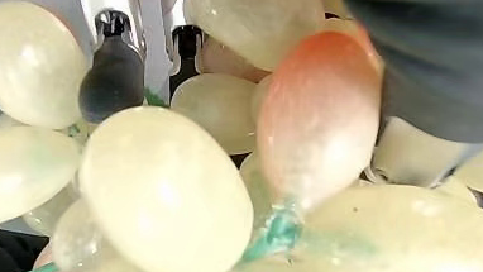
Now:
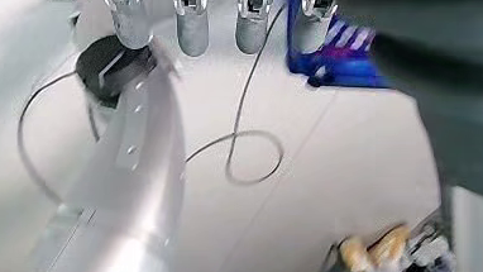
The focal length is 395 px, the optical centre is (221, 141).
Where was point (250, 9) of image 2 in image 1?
moved
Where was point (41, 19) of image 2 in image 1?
out of view
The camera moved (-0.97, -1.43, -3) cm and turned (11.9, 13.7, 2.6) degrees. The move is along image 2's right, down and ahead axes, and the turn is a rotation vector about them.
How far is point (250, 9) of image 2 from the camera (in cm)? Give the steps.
Match in image 1: it moved, so can't triangulate
Depth by eye ≈ 17.8 cm
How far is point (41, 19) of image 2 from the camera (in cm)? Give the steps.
Match in image 1: out of view, so can't triangulate
Depth by eye ≈ 78.6 cm
